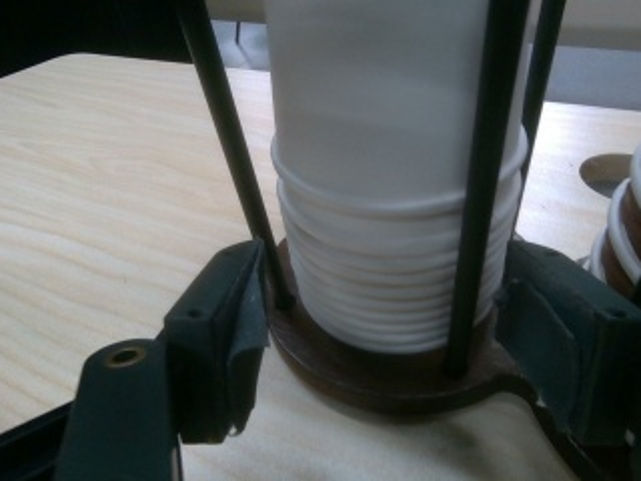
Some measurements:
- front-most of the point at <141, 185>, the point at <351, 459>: the point at <351, 459>
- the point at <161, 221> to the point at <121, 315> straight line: 0.064 m
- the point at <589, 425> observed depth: 0.067 m
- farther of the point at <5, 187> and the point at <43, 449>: the point at <5, 187>
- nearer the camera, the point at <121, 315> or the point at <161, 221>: the point at <121, 315>
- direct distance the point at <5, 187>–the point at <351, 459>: 0.276 m
